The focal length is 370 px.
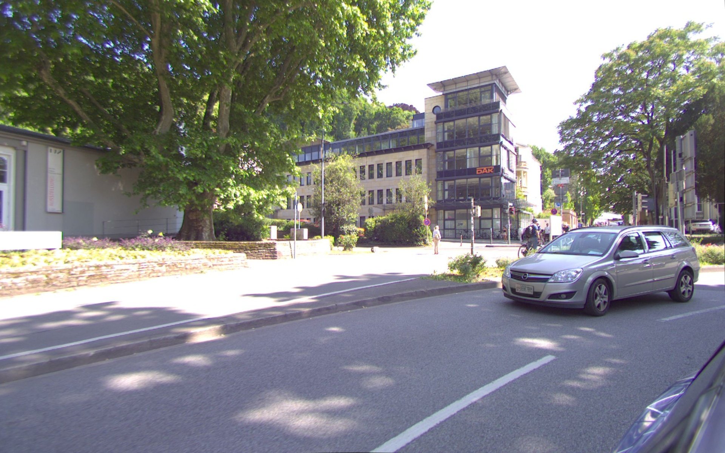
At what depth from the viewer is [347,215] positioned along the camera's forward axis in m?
35.4

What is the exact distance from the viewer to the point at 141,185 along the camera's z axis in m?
18.6

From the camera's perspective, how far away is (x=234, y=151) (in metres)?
19.3

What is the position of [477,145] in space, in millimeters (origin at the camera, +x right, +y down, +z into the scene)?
(13174, -8159, 41218)

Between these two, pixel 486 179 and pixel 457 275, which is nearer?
pixel 457 275

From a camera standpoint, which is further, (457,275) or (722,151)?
(722,151)

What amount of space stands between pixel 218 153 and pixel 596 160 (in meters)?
34.7

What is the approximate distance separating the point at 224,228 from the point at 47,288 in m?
15.4

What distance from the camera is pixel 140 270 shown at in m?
9.88

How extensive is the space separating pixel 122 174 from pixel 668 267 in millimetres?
24829

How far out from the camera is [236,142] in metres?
19.4

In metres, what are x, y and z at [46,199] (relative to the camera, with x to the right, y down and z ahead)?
(-15.19, -1.06, 18.31)

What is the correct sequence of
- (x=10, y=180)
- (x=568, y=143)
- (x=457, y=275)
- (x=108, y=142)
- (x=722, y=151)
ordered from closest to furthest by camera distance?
(x=457, y=275)
(x=10, y=180)
(x=108, y=142)
(x=722, y=151)
(x=568, y=143)

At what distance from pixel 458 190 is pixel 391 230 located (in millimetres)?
20209

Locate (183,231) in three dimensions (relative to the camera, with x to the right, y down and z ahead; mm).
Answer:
(-9777, 508, 21036)

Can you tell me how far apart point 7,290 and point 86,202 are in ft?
47.8

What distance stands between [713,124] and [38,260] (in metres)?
40.8

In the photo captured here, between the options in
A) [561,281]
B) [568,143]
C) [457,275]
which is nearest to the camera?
[561,281]

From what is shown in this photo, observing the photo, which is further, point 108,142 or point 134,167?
point 134,167

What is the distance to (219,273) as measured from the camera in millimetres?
11269

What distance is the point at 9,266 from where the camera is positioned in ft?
26.0

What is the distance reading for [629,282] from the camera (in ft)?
21.3

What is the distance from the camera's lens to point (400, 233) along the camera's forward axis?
106ft
